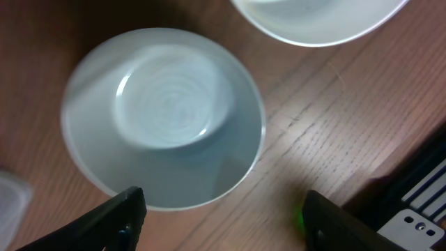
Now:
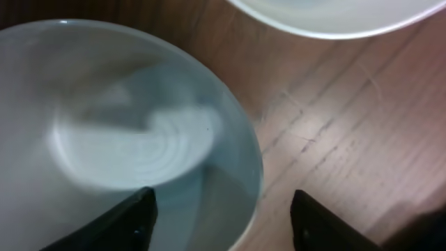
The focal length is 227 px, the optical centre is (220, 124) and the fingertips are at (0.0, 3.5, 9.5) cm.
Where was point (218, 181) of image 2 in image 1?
[228, 144]
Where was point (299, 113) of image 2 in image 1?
[287, 98]
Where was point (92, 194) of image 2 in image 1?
[135, 151]
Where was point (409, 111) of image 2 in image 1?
[364, 100]
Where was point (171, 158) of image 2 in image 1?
[195, 127]
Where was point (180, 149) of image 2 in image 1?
[203, 120]
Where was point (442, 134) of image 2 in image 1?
[386, 117]
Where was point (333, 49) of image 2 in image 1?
[312, 53]
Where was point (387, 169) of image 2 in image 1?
[350, 142]
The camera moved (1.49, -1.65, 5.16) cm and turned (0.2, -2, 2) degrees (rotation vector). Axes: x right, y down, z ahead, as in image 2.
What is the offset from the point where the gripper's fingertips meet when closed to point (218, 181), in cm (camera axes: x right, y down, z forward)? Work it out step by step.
In image 1: (228, 144)
Lens distortion: small
Without the rotation = (228, 144) rotated by (-0.2, 2, -2) degrees = (237, 144)
Parallax in y = 144 - 181 = -37 px
Pixels from centre = 144 - 124 = 20 px
Depth = (focal length · move down - pixels from centre · move ahead) / parallax = (227 · (-1.65) - 20 · 5.16) / (-37) = (-374.55 - 103.2) / (-37) = -477.75 / (-37) = 12.9 cm
Right of the camera = (x - centre x) · depth / focal length = (218 - 220) · 12.9 / 227 = -0.1 cm
Down from the camera = (y - centre y) · depth / focal length = (181 - 124) · 12.9 / 227 = 3.2 cm
Offset = (right, down, depth) - fingertips = (-0.1, 3.2, 12.9) - (0.0, 3.5, 9.5) = (-0.1, -0.3, 3.4) cm
Between the fingers? no
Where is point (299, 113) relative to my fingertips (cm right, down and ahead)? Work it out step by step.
In image 1: (287, 98)
Lens distortion: small
Without the rotation = (287, 98) rotated by (-0.2, 2, -2) degrees = (295, 96)
Parallax in y = 96 - 113 = -17 px
Pixels from centre = 96 - 124 = -28 px
Depth = (focal length · move down - pixels from centre · move ahead) / parallax = (227 · (-1.65) - (-28) · 5.16) / (-17) = (-374.55 - (-144.48)) / (-17) = -230.07 / (-17) = 13.5 cm
Right of the camera = (x - centre x) · depth / focal length = (299 - 220) · 13.5 / 227 = 4.7 cm
Down from the camera = (y - centre y) · depth / focal length = (113 - 124) · 13.5 / 227 = -0.7 cm
Offset = (right, down, depth) - fingertips = (4.7, -0.7, 13.5) - (0.0, 3.5, 9.5) = (4.7, -4.2, 4.0) cm
Between the fingers? no
